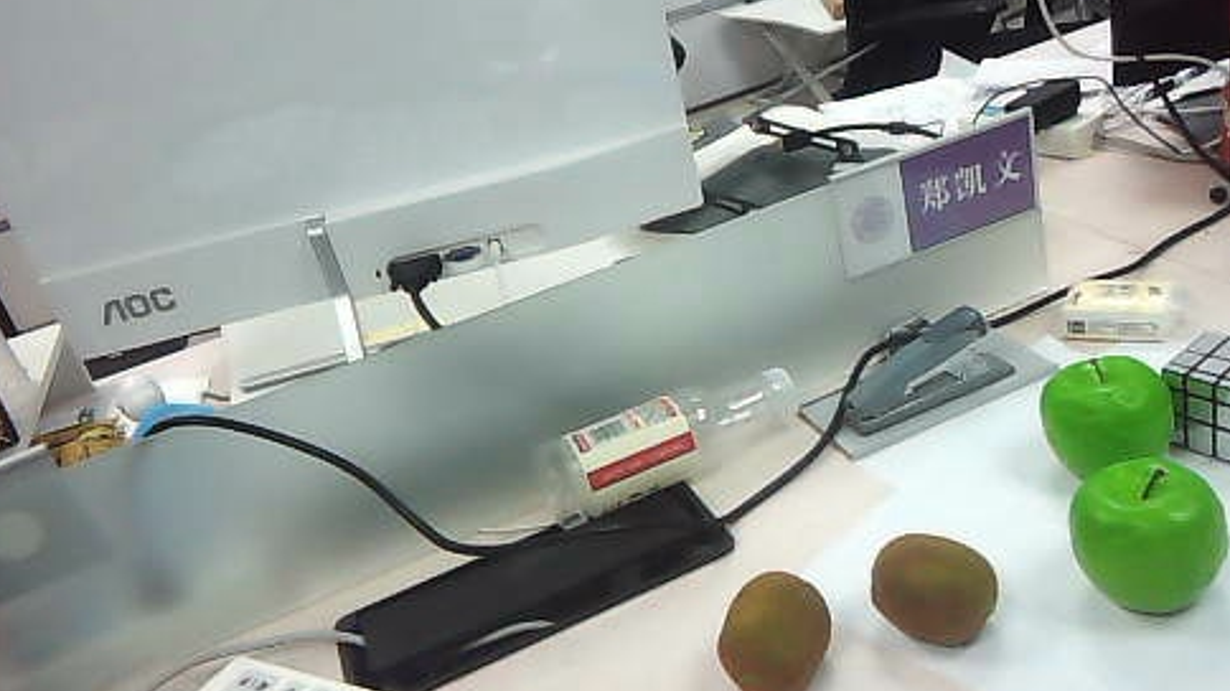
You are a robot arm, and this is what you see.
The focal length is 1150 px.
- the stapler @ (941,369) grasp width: 0.052 metres
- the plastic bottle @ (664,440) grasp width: 0.065 metres
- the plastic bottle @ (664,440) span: 0.195 metres
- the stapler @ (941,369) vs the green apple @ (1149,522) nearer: the green apple
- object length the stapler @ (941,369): 0.112 metres
